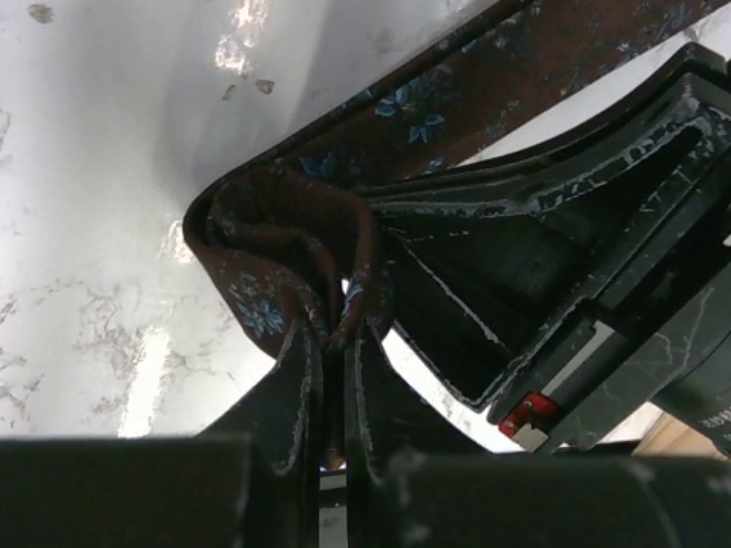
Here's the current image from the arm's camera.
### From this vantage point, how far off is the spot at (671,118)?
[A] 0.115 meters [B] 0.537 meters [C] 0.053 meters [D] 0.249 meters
A

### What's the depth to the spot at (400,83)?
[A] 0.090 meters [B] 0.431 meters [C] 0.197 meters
C

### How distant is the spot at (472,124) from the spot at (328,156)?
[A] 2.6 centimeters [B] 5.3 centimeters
B

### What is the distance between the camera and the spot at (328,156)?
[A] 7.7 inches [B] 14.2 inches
A

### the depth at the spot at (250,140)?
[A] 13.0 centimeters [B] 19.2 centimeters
B

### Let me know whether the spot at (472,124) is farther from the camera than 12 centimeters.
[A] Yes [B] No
A

